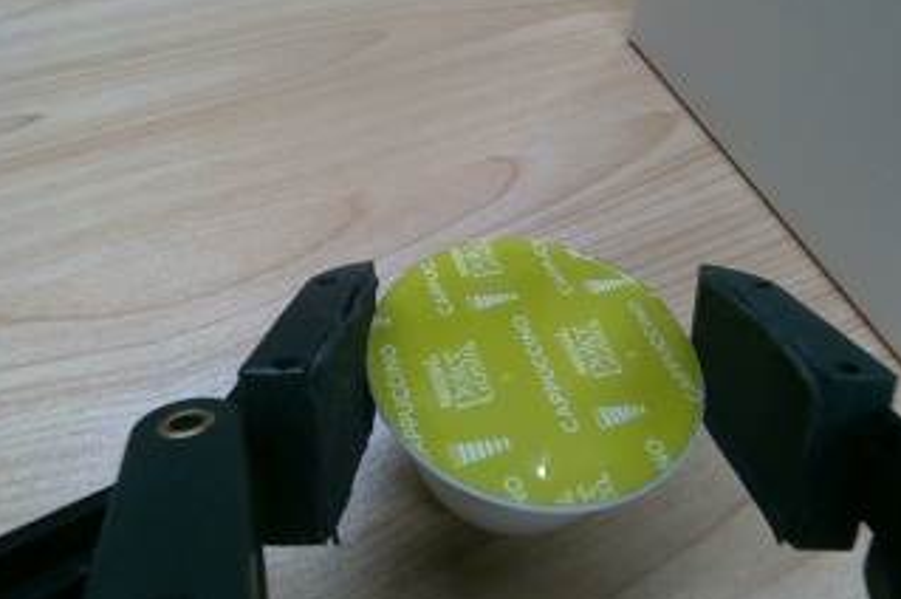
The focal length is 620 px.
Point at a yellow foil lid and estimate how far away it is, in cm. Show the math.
Pixel: (535, 365)
Edge pixels: (371, 374), (699, 374)
Size in the image = 699 − 371 = 328 px
Real size ≈ 4.7 cm
Depth = focal length × real size ÷ size in the image = 620 × 4.7 ÷ 328 = 8.9 cm
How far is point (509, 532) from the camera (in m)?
0.084
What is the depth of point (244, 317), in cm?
13.7
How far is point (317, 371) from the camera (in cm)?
7.0
